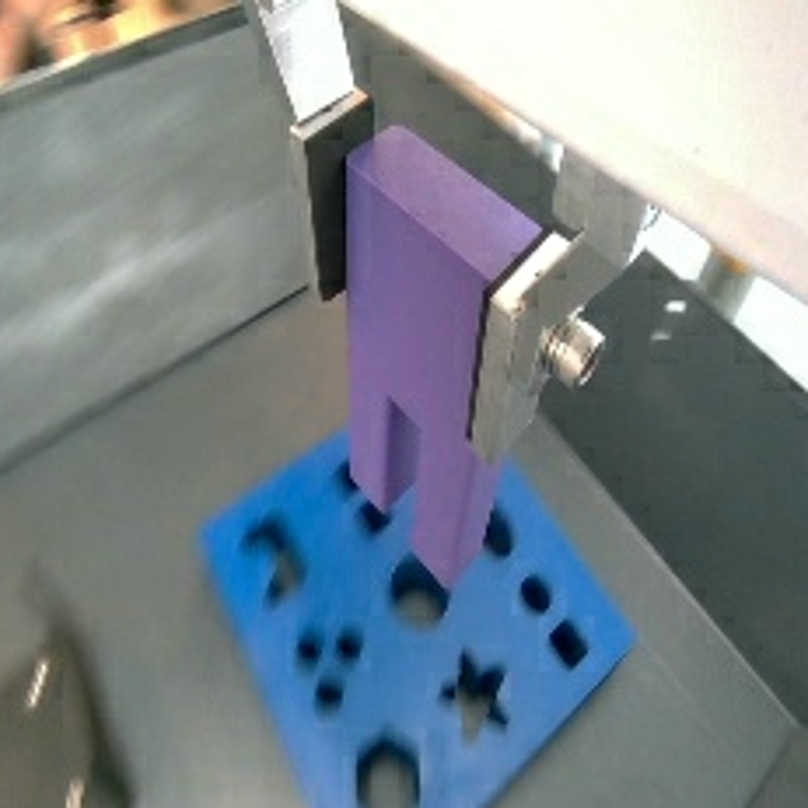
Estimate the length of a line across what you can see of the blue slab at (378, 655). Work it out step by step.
Physical size: about 22.5 cm
Edge pixels: (276, 728), (555, 529)
Size in pixels = sqrt((555 - 276)^2 + (728 - 529)^2) = 343 px
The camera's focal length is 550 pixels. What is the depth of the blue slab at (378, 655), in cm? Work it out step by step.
Distance = focal length * physical size / size in pixels = 550 * 22.5 / 343 = 36.1 cm
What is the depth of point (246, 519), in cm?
40.9
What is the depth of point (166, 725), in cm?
38.9
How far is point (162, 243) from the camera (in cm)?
52.7
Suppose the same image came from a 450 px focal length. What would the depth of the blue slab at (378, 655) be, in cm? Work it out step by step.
Distance = focal length * physical size / size in pixels = 450 * 22.5 / 343 = 29.5 cm
